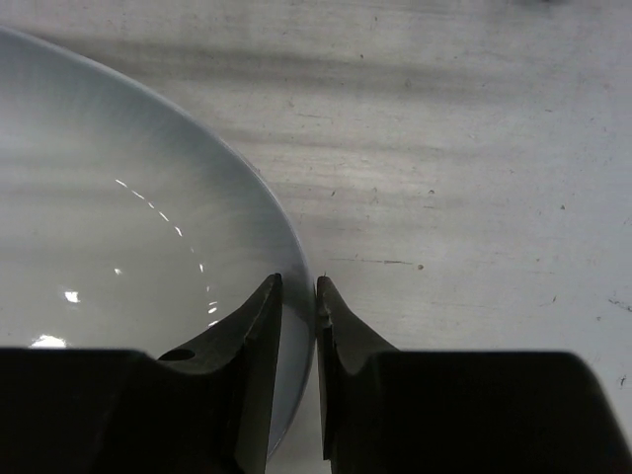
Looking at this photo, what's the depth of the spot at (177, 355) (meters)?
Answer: 0.074 meters
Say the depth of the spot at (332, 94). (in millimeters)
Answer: 170 millimeters
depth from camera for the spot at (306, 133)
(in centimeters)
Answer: 17.1 centimeters
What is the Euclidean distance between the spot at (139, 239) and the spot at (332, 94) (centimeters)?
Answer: 10.6 centimeters
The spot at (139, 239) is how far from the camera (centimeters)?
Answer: 16.8 centimeters
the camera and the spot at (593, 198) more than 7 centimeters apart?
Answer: yep
